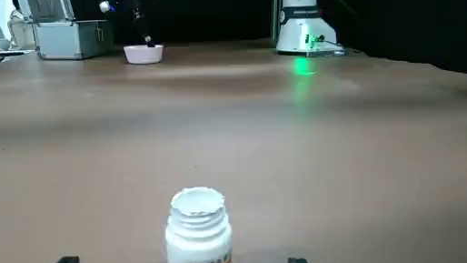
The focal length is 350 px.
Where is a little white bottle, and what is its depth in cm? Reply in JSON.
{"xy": [200, 248], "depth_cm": 16.5}
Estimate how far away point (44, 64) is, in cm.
110.0
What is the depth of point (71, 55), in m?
1.187
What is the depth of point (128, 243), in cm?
23.4
